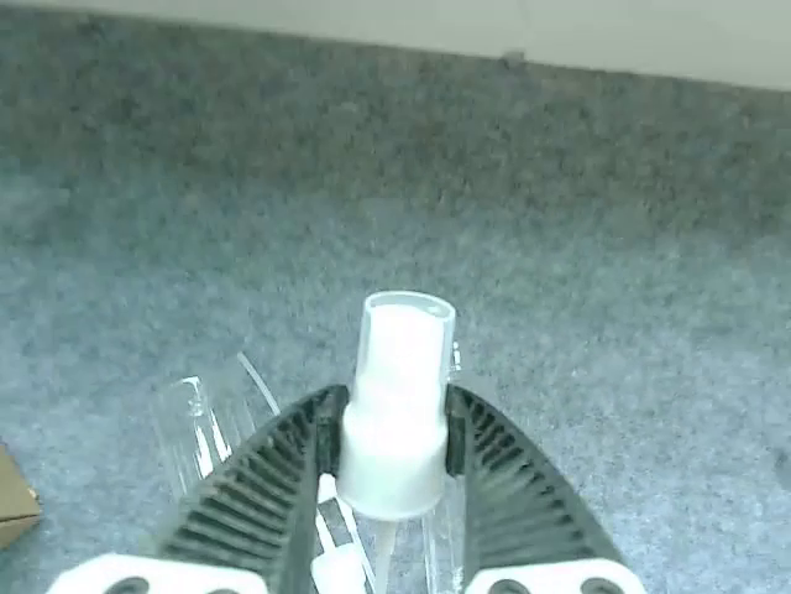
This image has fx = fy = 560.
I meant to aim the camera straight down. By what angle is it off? 14 degrees
